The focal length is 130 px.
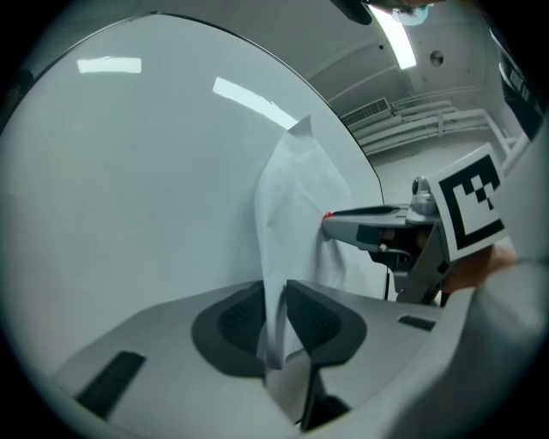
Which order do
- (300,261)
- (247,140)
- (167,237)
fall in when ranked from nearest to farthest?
(167,237) → (247,140) → (300,261)

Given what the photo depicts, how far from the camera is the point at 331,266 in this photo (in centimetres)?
17.2

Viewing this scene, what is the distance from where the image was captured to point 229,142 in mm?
107

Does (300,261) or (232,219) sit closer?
(232,219)

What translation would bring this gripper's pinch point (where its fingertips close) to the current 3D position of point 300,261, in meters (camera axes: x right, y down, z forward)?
(0.022, -0.004, 0.035)

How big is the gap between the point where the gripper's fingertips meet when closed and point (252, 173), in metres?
0.101

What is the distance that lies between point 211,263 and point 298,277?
0.099 m

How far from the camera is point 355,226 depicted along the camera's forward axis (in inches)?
4.89

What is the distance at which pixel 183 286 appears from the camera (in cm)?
7.1

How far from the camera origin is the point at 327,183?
0.200 meters

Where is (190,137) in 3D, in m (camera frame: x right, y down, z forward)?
(-0.070, -0.067, 0.085)

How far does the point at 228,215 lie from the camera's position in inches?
3.91

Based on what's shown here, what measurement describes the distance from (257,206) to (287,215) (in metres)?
0.040

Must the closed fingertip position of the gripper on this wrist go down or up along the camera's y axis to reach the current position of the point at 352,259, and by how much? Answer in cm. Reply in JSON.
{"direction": "down", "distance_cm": 2.7}

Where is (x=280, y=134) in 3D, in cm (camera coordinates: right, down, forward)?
(0.8, -11.1, 15.2)

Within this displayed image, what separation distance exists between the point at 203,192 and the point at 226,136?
6.0cm

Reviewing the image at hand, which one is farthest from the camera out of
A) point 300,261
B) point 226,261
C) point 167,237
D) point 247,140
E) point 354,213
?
point 354,213

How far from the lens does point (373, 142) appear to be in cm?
139.8

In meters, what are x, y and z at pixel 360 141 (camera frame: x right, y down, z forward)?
(1.194, -1.084, 1.452)

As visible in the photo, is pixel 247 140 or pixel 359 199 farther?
pixel 359 199

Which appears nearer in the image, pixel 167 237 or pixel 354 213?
pixel 167 237

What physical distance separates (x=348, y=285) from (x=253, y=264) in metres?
0.204

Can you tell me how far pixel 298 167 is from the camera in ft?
0.520

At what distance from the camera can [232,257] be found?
3.78 inches

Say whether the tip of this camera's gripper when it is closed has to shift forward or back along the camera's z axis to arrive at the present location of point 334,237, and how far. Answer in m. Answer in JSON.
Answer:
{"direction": "forward", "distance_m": 0.046}

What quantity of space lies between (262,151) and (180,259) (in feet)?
0.409

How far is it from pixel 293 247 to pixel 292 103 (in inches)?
9.59
